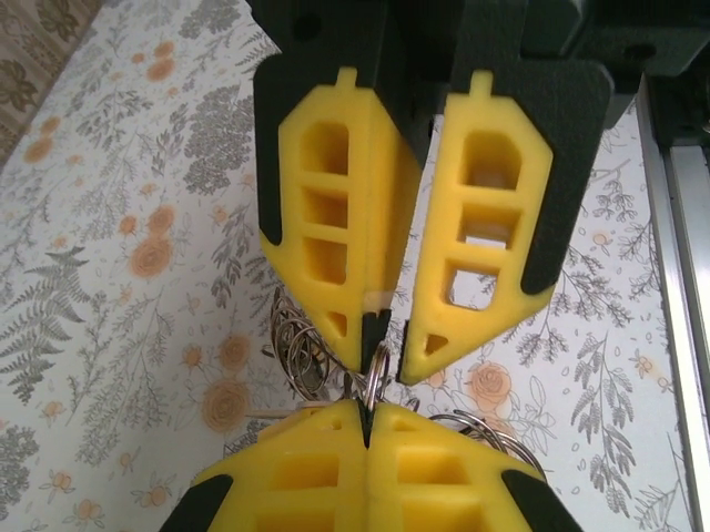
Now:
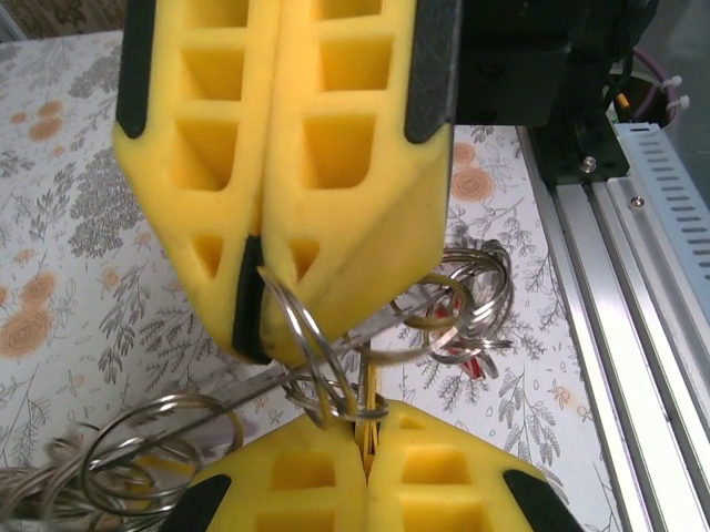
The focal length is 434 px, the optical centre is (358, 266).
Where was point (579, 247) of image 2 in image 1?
[687, 217]
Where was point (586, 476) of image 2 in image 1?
[657, 443]
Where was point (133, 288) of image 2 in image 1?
[239, 225]
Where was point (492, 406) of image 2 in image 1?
[568, 366]
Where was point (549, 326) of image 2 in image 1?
[640, 296]
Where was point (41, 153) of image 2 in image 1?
[158, 93]
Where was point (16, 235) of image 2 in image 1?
[141, 170]
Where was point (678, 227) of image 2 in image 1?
out of view
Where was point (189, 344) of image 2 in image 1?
hidden
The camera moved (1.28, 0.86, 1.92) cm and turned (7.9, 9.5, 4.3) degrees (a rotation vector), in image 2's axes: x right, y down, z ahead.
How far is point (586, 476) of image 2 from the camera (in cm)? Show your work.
Match in image 1: (657, 443)
Lens distortion: small
Corrected for the turn = (657, 443) rotated by (-7.9, -9.5, -4.3) degrees = (589, 476)
Shift in x = 589 - 586 = 3 px, too small to triangulate
Estimated depth ≈ 25.4 cm
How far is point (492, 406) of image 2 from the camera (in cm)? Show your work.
Match in image 1: (568, 366)
Lens distortion: small
Corrected for the turn = (568, 366) rotated by (-7.9, -9.5, -4.3) degrees = (500, 409)
Shift in x = 500 - 492 = 8 px, too small to triangulate
Estimated depth ≈ 28.2 cm
